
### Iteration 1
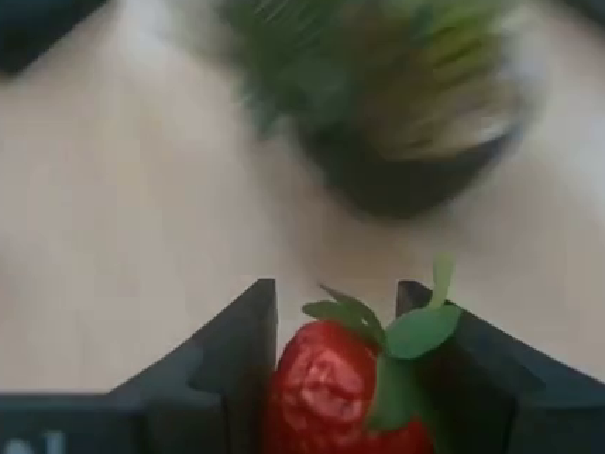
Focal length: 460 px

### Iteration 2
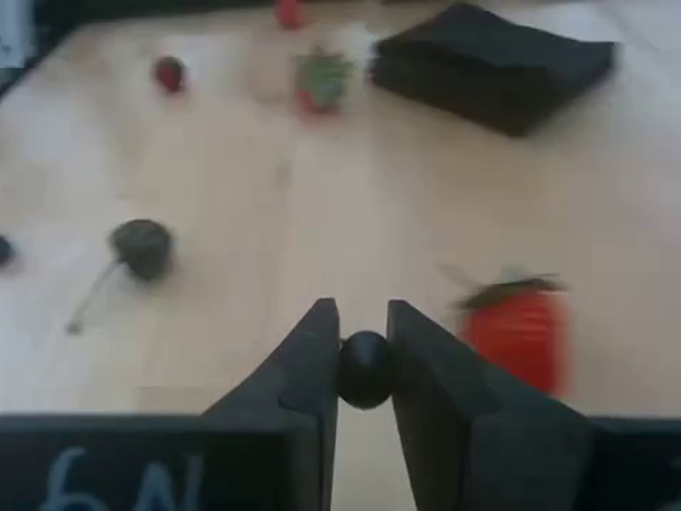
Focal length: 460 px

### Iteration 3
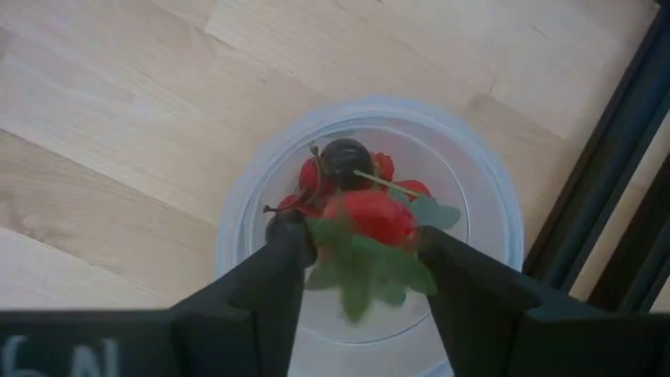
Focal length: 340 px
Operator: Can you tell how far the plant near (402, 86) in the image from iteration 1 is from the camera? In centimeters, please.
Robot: 13.8 centimeters
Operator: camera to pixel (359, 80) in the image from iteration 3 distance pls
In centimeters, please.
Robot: 18.8 centimeters
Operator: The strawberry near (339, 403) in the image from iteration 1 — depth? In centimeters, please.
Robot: 7.9 centimeters
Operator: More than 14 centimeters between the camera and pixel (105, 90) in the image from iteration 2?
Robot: yep
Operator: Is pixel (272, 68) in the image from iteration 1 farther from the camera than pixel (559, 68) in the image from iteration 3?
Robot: nope
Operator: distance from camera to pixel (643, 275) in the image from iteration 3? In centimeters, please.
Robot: 20.6 centimeters
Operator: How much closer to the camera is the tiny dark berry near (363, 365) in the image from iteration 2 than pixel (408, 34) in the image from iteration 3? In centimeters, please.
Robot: 10.0 centimeters
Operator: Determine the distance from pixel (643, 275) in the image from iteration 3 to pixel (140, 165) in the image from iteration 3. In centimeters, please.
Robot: 30.2 centimeters
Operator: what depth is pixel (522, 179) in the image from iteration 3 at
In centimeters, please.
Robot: 20.4 centimeters
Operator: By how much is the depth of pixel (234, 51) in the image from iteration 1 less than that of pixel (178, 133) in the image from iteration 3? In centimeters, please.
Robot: 3.0 centimeters
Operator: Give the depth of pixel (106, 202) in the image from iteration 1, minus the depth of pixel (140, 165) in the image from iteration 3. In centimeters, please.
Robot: 3.3 centimeters
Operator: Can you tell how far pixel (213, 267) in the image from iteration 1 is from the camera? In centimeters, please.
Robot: 19.2 centimeters
